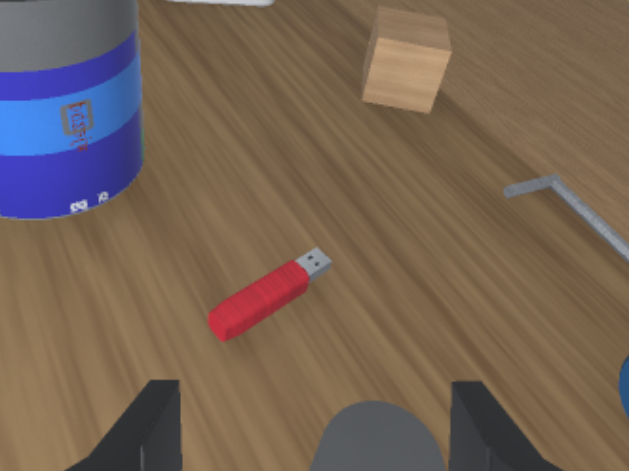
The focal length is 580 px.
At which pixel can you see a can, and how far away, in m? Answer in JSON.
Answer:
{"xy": [4, 4], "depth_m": 0.148}

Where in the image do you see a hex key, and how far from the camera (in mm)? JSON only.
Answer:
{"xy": [607, 238], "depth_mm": 250}

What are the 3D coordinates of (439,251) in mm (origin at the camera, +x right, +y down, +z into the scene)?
(51, 6, 232)

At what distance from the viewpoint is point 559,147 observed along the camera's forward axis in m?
1.745

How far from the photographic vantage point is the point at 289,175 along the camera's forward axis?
0.816 feet

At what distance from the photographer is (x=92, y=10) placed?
163mm

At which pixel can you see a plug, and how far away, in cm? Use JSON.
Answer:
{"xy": [266, 295], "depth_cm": 18.9}

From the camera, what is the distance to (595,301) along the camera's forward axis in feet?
0.745

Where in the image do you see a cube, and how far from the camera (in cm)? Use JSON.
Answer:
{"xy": [405, 59], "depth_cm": 27.9}

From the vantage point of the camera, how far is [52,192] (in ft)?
0.647

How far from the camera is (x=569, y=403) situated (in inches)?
7.61

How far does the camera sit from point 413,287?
21.7 centimetres

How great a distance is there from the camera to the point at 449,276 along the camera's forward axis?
0.224 m
